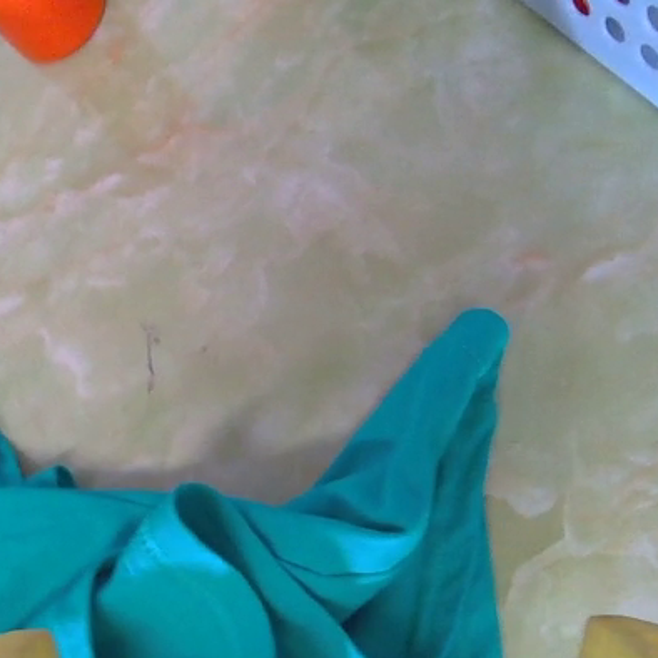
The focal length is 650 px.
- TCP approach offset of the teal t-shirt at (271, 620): 7cm
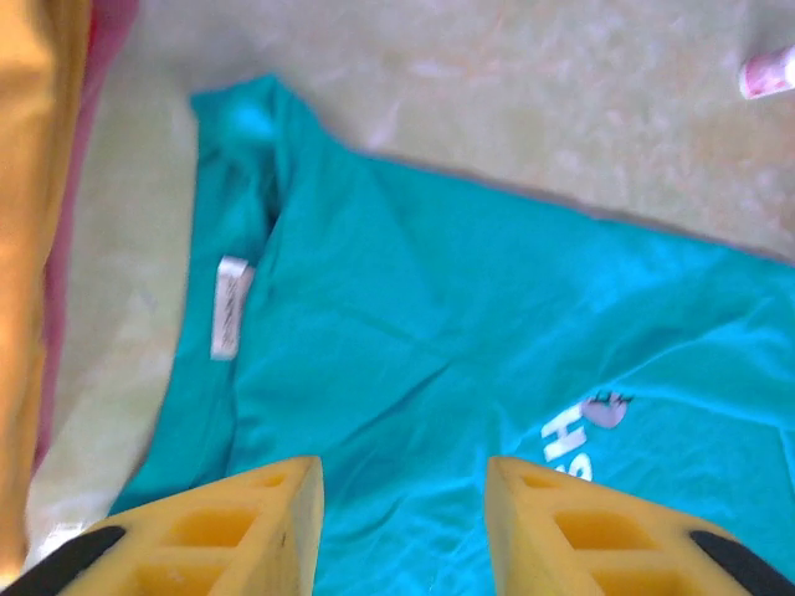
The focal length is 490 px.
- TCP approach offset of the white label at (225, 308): 11cm
